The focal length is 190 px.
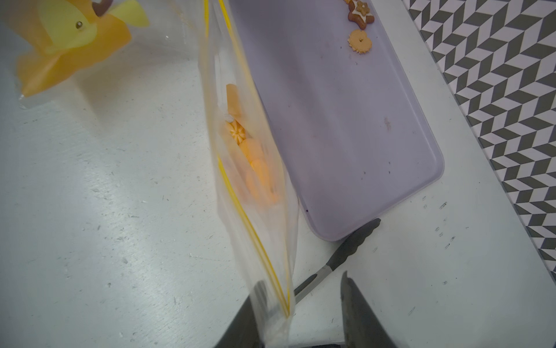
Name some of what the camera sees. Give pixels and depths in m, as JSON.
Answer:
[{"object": "round cookie", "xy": [359, 41], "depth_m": 0.371}]

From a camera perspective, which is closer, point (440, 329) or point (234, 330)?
point (234, 330)

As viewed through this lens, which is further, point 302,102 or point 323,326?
point 302,102

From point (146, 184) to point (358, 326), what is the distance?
0.816ft

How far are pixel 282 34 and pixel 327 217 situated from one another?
0.945ft

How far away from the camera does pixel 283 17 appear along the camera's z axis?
13.13 inches

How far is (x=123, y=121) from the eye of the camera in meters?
0.231

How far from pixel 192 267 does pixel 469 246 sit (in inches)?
18.26

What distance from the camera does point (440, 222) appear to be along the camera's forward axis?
1.141 ft

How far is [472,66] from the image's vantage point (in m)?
0.375

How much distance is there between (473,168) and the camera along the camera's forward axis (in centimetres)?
39.5

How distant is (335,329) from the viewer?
0.250m

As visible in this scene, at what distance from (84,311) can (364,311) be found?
0.266m

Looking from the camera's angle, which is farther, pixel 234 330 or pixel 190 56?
pixel 190 56

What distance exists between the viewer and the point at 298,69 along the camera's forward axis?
320 mm

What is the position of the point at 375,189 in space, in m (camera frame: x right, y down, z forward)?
(0.145, 0.015, 0.318)

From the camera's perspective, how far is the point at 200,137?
252mm

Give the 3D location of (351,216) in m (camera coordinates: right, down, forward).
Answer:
(0.098, 0.053, 0.294)
